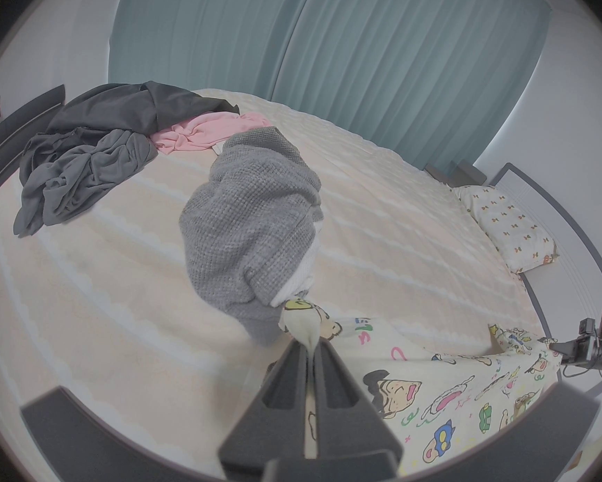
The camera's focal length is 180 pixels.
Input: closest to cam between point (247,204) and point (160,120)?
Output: Point (247,204)
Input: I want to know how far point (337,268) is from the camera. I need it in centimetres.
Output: 20.8 cm
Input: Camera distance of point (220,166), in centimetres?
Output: 17.8 cm
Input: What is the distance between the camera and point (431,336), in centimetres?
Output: 17.2 cm
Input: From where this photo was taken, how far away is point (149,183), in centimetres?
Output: 20.6 cm
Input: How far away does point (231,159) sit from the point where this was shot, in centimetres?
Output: 18.0 cm
